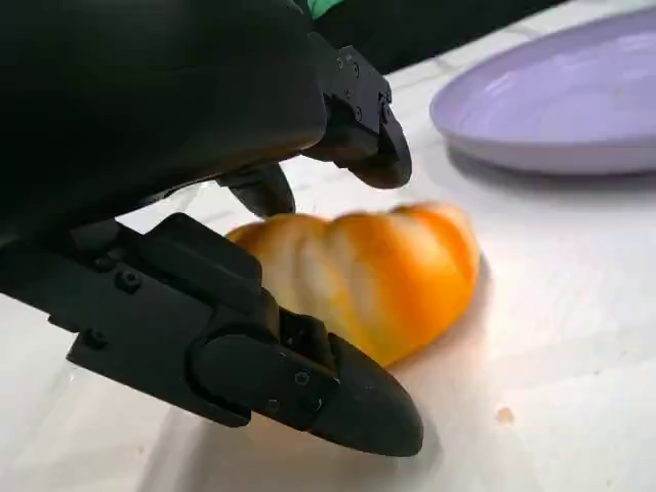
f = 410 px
Prompt: Range to pixel (414,379)? [mm] Reply in plain English.
Response: Its depth is about 137 mm.

Prompt: which is nearer, pixel (488,187) or pixel (169,477)
Reply in plain English.
Response: Should be pixel (169,477).

Prompt: In terms of distance to the camera, which is greater: pixel (85,463) or pixel (40,422)? Reply in plain English.
Response: That would be pixel (40,422).

Prompt: Estimate how far from the lens pixel (586,305) is. [mm] Reply in plain English.
Response: Its depth is about 137 mm.

Prompt: Pixel (488,187) and pixel (37,372): distance? [mm] Reply in plain English.
Response: roughly 278 mm

Prompt: what's the real distance pixel (169,477) to pixel (40,422)
[mm] Reply in plain English.
Response: Somewhere around 96 mm.

